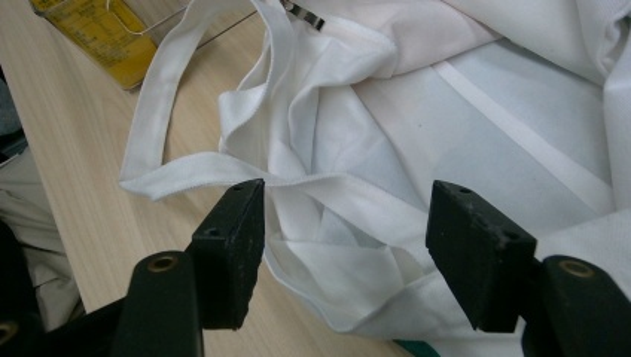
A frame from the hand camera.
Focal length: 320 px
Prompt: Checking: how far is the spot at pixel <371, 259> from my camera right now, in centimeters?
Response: 14.7

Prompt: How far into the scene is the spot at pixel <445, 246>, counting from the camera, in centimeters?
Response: 9.0

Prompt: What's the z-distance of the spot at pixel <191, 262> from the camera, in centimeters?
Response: 6.6

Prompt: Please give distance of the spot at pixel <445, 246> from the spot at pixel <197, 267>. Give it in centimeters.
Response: 6.5

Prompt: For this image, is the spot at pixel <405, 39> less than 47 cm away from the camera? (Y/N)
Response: Y

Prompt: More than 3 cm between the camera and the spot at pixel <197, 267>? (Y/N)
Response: Y

